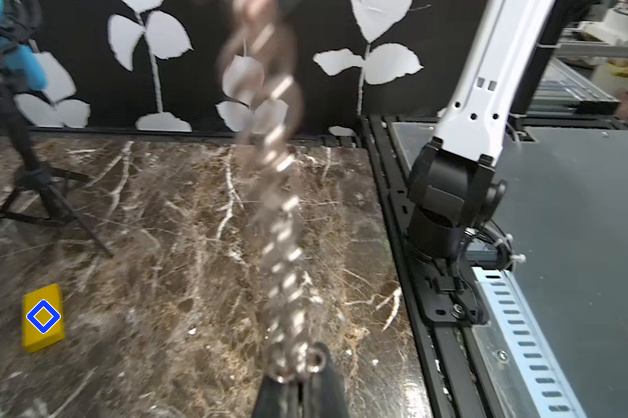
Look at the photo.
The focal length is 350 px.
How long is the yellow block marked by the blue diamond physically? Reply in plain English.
Around 2.3 inches, longest side.
